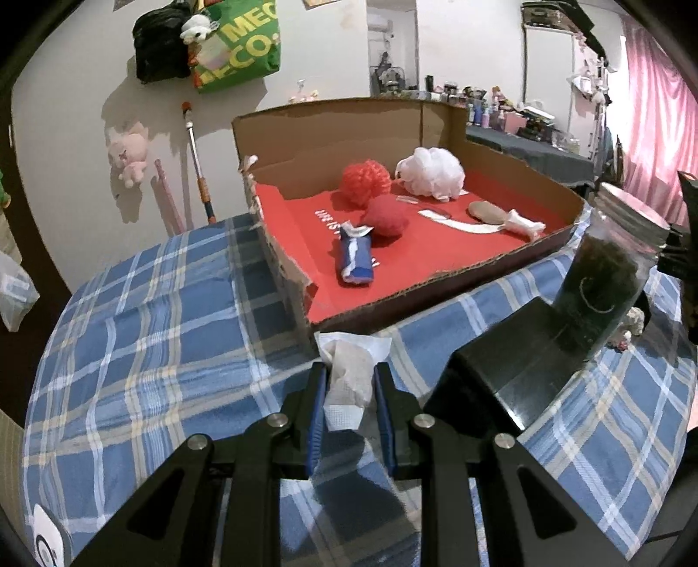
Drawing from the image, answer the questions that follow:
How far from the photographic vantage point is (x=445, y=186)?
1.061ft

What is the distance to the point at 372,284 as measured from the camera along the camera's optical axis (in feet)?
0.710

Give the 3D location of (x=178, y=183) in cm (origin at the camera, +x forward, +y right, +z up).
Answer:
(88.6, -73.0, 50.6)

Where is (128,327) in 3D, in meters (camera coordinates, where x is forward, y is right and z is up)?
(0.193, -0.213, -0.024)

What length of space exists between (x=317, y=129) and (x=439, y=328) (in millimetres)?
299

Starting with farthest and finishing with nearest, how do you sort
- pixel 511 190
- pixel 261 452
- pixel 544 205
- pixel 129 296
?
1. pixel 511 190
2. pixel 544 205
3. pixel 129 296
4. pixel 261 452

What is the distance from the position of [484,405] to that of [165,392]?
0.620 feet

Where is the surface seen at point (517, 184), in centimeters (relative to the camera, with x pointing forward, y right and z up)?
(31.0, 24.7, 17.5)

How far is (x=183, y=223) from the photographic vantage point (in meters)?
1.007

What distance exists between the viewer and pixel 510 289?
199mm

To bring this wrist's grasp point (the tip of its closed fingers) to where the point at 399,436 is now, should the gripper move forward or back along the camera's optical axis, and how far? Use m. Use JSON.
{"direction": "back", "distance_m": 0.057}

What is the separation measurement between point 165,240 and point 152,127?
20.96 inches

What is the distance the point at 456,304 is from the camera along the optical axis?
0.184 metres

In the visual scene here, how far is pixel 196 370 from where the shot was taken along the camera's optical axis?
162mm

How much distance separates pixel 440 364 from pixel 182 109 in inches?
47.52

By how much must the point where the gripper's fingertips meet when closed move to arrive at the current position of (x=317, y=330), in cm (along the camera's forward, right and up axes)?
(1.8, -1.8, 1.9)

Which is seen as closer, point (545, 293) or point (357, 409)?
point (357, 409)

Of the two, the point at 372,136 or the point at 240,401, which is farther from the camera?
the point at 372,136

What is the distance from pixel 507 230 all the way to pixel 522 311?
0.759ft

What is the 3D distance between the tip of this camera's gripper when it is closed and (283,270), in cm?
6.3

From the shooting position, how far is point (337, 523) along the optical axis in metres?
0.097

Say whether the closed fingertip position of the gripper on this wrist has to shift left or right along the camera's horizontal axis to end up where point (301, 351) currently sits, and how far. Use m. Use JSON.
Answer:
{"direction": "left", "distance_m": 0.031}

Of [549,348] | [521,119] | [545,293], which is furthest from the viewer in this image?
[521,119]

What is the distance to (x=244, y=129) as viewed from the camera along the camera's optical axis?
0.262 m

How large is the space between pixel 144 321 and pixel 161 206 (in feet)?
3.429

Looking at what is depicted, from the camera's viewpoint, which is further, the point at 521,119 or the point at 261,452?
the point at 521,119

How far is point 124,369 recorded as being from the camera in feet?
0.518
